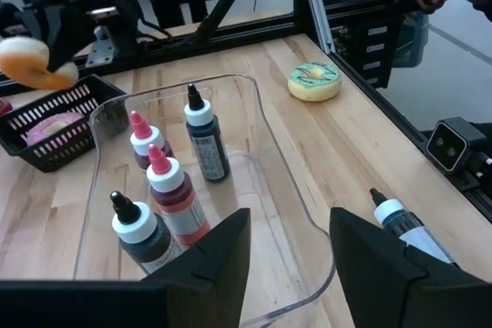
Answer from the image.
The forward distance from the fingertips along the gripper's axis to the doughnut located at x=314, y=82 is 0.36 m.
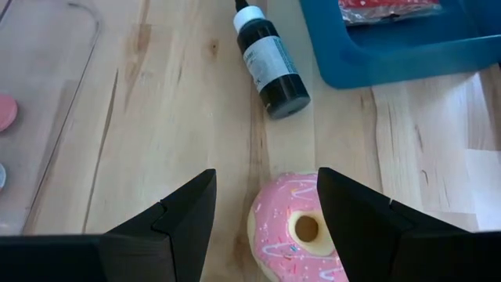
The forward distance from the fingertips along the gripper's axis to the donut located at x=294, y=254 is 0.03 m.
